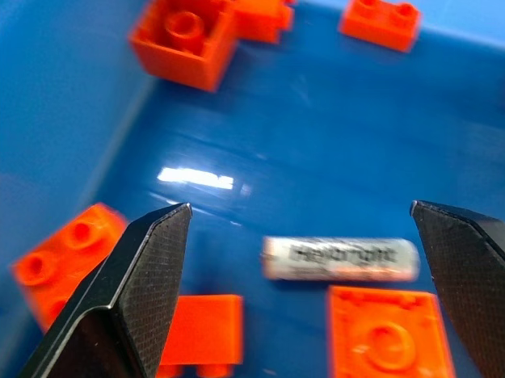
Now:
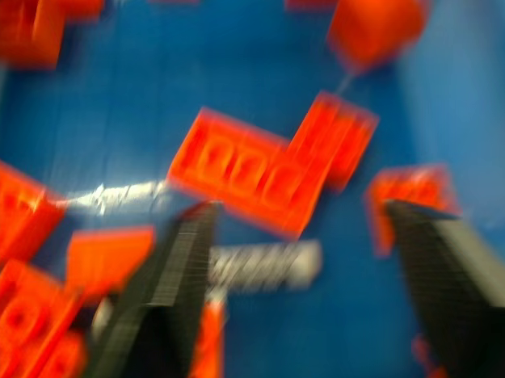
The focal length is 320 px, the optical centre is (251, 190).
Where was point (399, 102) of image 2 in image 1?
out of view
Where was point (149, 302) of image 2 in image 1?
on the gripper
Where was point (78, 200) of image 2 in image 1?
hidden
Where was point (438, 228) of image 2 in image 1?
on the gripper
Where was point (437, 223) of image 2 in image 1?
on the gripper
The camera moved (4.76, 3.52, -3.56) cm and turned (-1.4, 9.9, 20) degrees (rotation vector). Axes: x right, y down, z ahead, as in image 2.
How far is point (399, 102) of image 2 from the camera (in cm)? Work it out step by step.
Match in image 1: out of view, so can't triangulate
Estimated depth ≈ 17.2 cm
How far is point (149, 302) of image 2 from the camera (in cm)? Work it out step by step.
Match in image 1: it moves with the camera, so can't triangulate
Estimated depth ≈ 6.2 cm
